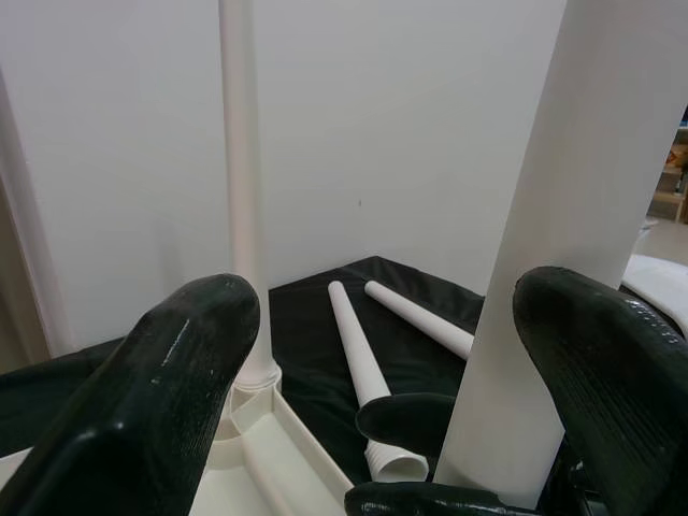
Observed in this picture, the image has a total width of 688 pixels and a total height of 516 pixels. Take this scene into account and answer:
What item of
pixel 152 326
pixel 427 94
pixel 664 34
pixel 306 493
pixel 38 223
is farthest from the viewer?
pixel 427 94

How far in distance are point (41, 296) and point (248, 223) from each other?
13.74 inches

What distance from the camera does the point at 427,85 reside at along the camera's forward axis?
0.814 metres

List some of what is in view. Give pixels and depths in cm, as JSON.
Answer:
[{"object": "leg", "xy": [559, 215], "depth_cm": 10.7}]

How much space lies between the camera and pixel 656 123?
99mm

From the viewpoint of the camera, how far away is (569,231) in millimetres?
107

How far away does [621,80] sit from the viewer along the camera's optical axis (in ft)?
0.321

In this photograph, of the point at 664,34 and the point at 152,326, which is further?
the point at 664,34

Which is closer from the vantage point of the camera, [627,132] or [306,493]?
[627,132]

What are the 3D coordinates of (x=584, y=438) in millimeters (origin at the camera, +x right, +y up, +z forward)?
(41, -31, 74)

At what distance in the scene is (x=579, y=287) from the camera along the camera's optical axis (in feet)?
0.273

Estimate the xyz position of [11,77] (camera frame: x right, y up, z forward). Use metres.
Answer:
(-0.352, 0.188, 0.449)

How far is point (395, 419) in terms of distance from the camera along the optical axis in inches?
7.17

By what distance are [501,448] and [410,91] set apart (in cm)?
75.4

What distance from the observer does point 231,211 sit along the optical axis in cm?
36.7

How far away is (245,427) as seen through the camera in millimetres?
394

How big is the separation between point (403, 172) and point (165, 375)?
813 millimetres

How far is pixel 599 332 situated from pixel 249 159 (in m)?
0.326
